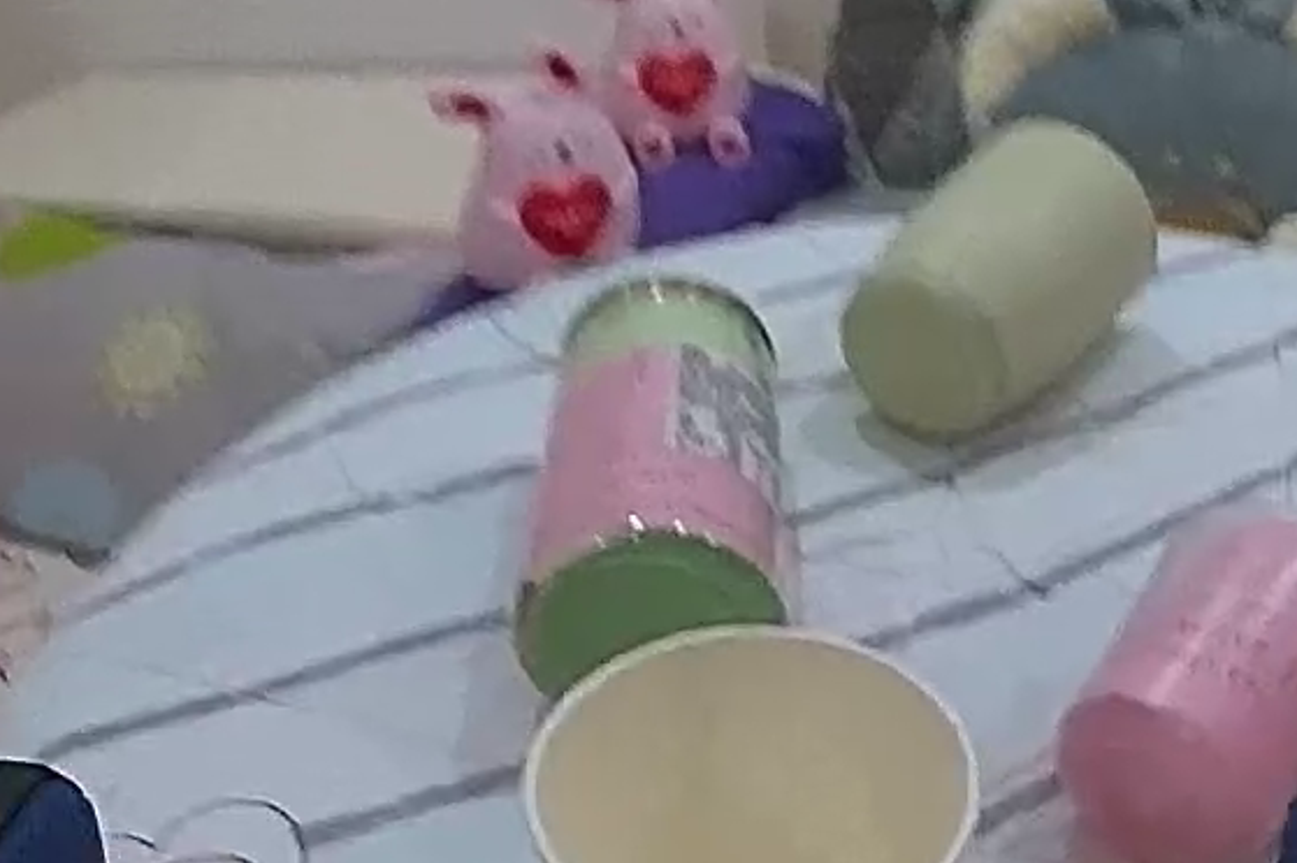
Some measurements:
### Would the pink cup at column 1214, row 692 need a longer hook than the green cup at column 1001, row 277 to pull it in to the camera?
no

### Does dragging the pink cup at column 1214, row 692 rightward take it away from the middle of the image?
yes

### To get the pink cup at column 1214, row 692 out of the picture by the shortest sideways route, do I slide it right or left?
right

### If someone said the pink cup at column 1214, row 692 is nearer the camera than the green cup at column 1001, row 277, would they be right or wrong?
right

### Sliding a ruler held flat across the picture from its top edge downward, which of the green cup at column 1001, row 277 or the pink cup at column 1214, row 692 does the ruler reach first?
the green cup

